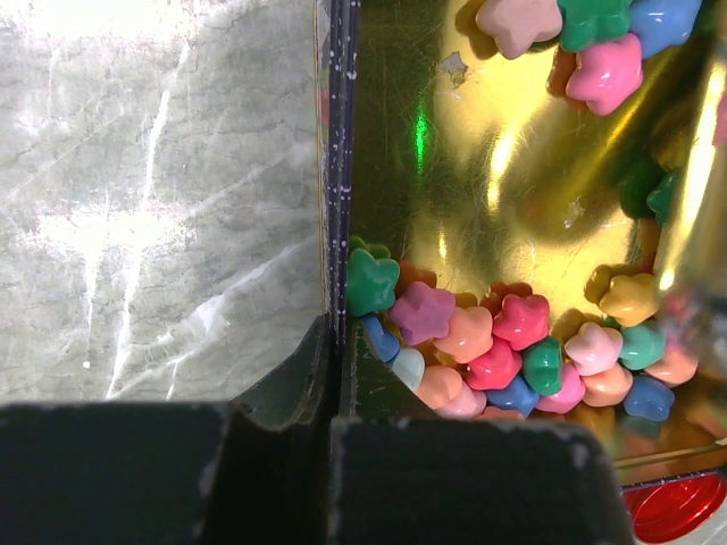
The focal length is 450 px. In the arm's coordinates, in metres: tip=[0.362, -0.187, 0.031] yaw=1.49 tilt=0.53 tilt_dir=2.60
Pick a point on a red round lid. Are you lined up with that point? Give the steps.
Red round lid: at (670, 510)
Going straight down, the gripper lands at: (333, 301)
Offset right in the image: about 0.203 m
Offset up in the image: about -0.160 m
Image right, in the arm's axes = (cos(yaw), sin(yaw)) = (cos(1.49), sin(1.49)) = (0.081, 0.997)
Image up, in the arm's axes = (-sin(yaw), cos(yaw)) = (-0.997, 0.081)
Move = offset right * image right + offset up * image up = 0.203 * (0.081, 0.997) + (-0.160) * (-0.997, 0.081) = (0.176, 0.189) m
Target = tip + move = (0.362, -0.187) + (0.176, 0.189) = (0.538, 0.002) m
Distance to move = sqrt(0.176^2 + 0.189^2) = 0.258 m
Lined up (within 0.02 m)? 0.258 >= 0.02, so no
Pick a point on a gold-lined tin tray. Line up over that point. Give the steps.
Gold-lined tin tray: at (485, 176)
Going straight down, the gripper lands at: (333, 301)
Offset right in the image: about 0.052 m
Offset up in the image: about 0.046 m
Image right, in the arm's axes = (cos(yaw), sin(yaw)) = (cos(1.49), sin(1.49)) = (0.081, 0.997)
Image up, in the arm's axes = (-sin(yaw), cos(yaw)) = (-0.997, 0.081)
Move = offset right * image right + offset up * image up = 0.052 * (0.081, 0.997) + 0.046 * (-0.997, 0.081) = (-0.042, 0.056) m
Target = tip + move = (0.362, -0.187) + (-0.042, 0.056) = (0.320, -0.131) m
Distance to move = sqrt((-0.042)^2 + 0.056^2) = 0.070 m
Lined up already (within 0.02 m)? 0.070 >= 0.02, so no
